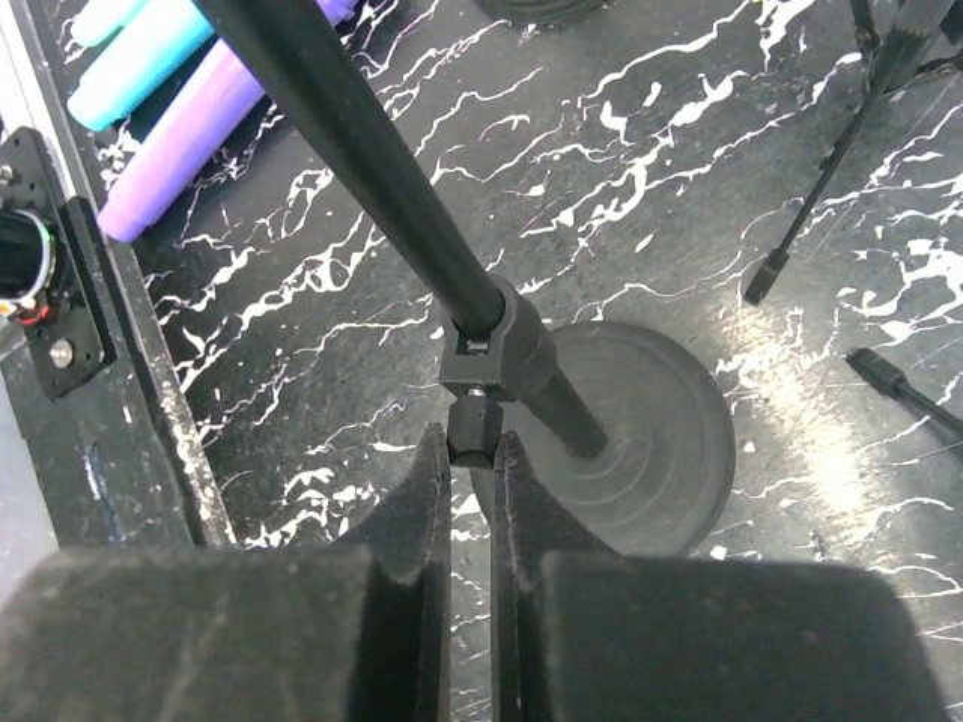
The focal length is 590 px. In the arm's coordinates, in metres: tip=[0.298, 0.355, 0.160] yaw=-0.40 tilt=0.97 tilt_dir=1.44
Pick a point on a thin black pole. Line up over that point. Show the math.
Thin black pole: pixel (282, 38)
Where the gripper would land: (544, 433)
Offset right in the image ≈ 0.010 m, ignoring height (the point only appears left of the landing spot because of the viewpoint)
Offset up in the image ≈ 0.054 m
Image right, in the arm's axes = (cos(yaw), sin(yaw)) = (cos(-0.40), sin(-0.40)) = (0.921, -0.389)
Image up, in the arm's axes = (-sin(yaw), cos(yaw)) = (0.389, 0.921)
Move = offset right * image right + offset up * image up = 0.010 * (0.921, -0.389) + 0.054 * (0.389, 0.921) = (0.030, 0.046) m
Goal = tip + move = (0.298, 0.355) + (0.030, 0.046) = (0.328, 0.401) m
Distance to move = sqrt(0.030^2 + 0.046^2) = 0.055 m
Lined up already (within 0.02 m)? 0.055 >= 0.02, so no
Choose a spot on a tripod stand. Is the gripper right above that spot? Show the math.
Tripod stand: pixel (626, 429)
Where the gripper would land: (544, 433)
Offset right in the image ≈ 0.022 m
Offset up in the image ≈ -0.001 m
Image right, in the arm's axes = (cos(yaw), sin(yaw)) = (cos(-0.40), sin(-0.40)) = (0.921, -0.389)
Image up, in the arm's axes = (-sin(yaw), cos(yaw)) = (0.389, 0.921)
Move = offset right * image right + offset up * image up = 0.022 * (0.921, -0.389) + (-0.001) * (0.389, 0.921) = (0.020, -0.009) m
Goal = tip + move = (0.298, 0.355) + (0.020, -0.009) = (0.318, 0.346) m
Distance to move = sqrt(0.020^2 + (-0.009)^2) = 0.022 m
Lined up (within 0.02 m)? 0.022 >= 0.02, so no
